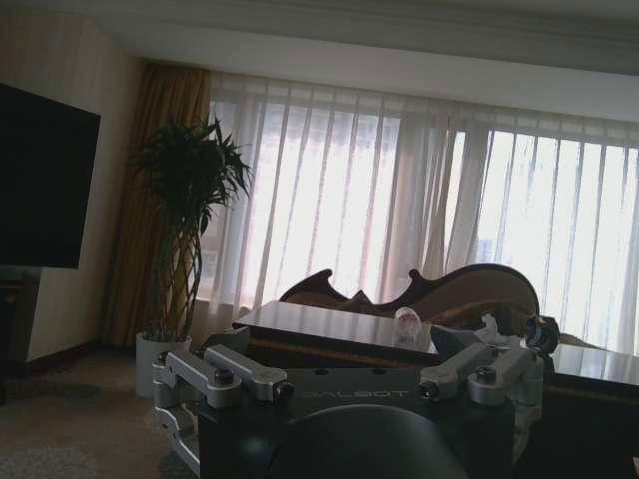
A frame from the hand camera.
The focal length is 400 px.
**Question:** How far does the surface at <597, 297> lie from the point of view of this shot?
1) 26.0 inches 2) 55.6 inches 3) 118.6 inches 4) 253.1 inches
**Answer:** 3)

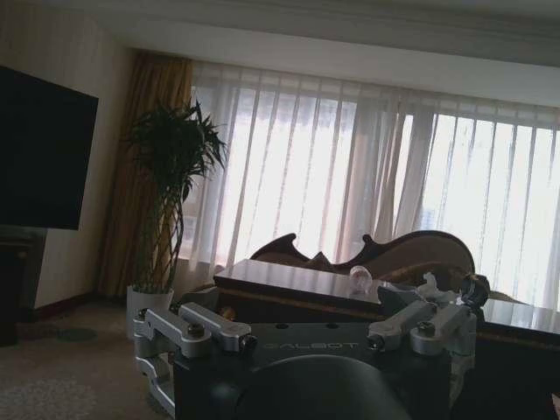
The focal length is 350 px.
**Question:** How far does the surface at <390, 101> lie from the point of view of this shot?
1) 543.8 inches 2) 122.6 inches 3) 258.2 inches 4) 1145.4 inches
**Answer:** 2)

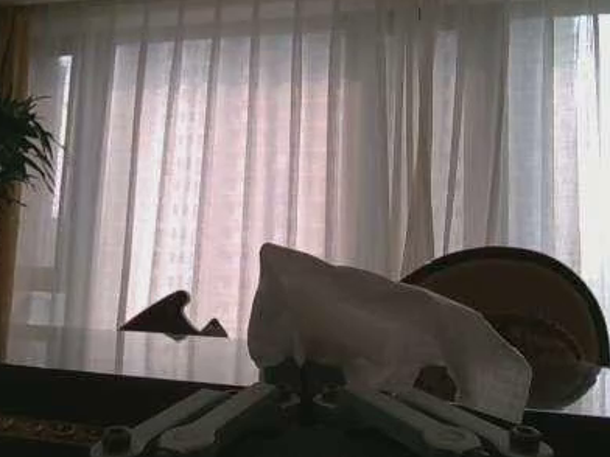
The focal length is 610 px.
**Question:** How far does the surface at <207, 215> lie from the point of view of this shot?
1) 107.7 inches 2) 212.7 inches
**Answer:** 1)

